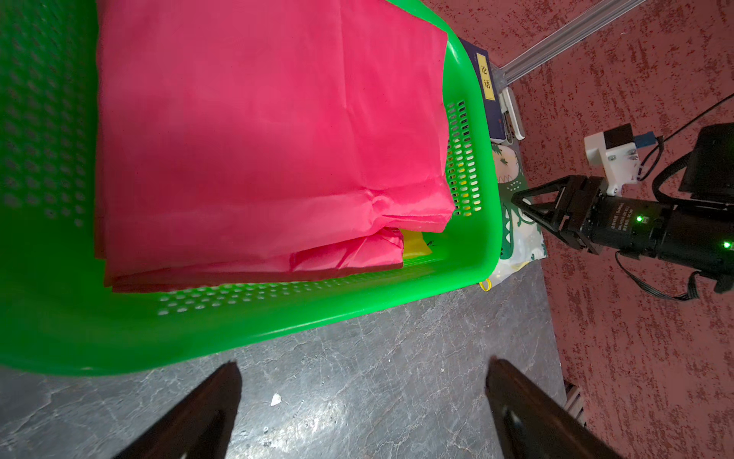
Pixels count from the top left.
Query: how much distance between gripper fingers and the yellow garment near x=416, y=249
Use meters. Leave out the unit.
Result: 0.211
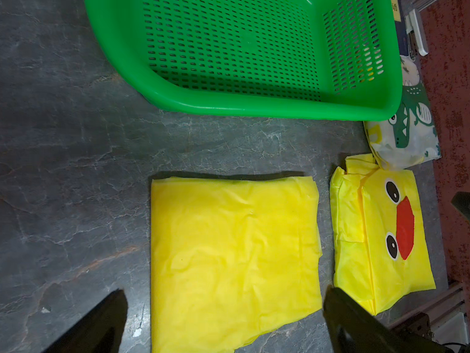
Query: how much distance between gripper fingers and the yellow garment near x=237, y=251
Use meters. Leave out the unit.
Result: 0.157
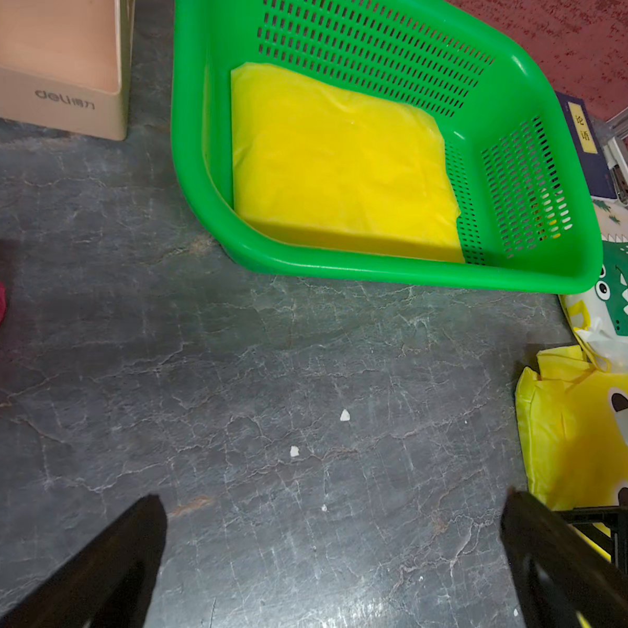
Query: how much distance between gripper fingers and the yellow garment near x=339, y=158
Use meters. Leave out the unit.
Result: 0.285
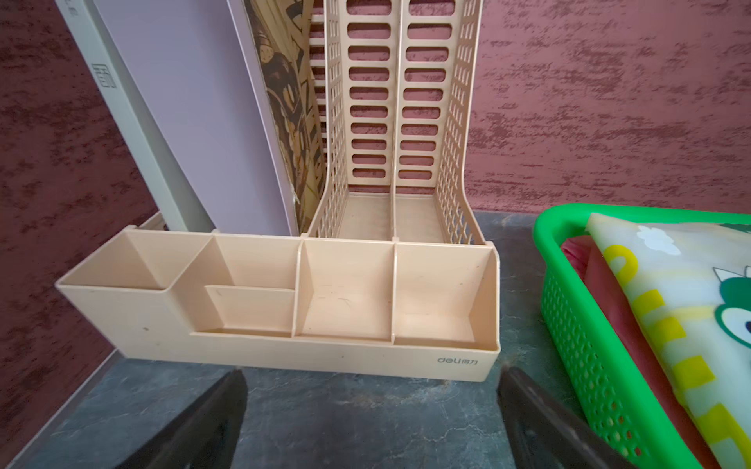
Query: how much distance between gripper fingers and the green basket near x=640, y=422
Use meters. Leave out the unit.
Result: 0.135
